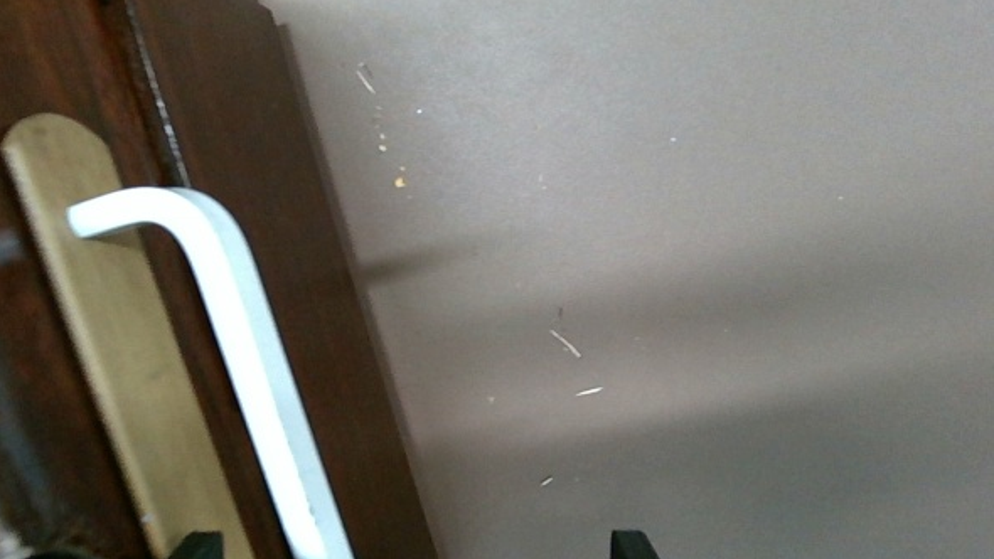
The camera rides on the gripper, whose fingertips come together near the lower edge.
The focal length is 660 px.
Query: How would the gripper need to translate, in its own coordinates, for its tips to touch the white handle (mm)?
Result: 42 left; 78 up; 22 back
